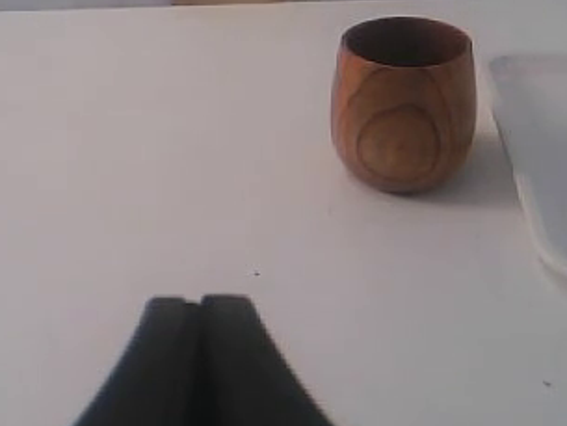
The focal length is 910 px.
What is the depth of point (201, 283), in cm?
36.2
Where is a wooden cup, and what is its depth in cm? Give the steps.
Position in the image: (402, 99)
Edges: (331, 105), (474, 105)
Apparent span = 474 - 331 = 143 px
Actual span ≈ 6.1 cm
Distance from the camera = focal length × actual span / apparent span = 910 × 6.1 / 143 = 38.8 cm
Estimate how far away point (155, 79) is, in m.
0.54
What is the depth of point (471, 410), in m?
0.30
